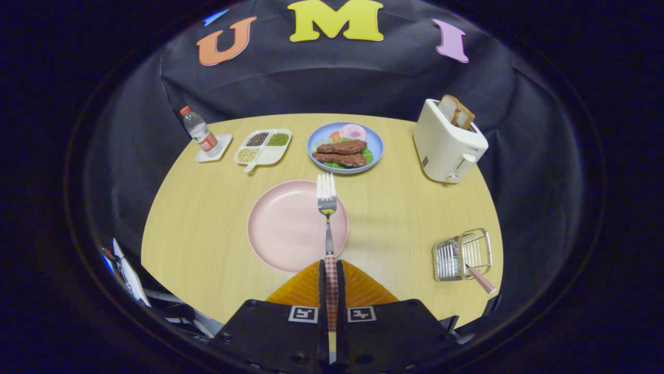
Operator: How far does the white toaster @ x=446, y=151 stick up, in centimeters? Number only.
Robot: 17.8
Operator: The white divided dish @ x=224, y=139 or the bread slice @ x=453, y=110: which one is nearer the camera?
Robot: bread slice
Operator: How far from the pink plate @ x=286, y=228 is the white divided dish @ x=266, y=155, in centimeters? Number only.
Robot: 24.4
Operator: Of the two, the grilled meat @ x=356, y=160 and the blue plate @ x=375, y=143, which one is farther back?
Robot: blue plate
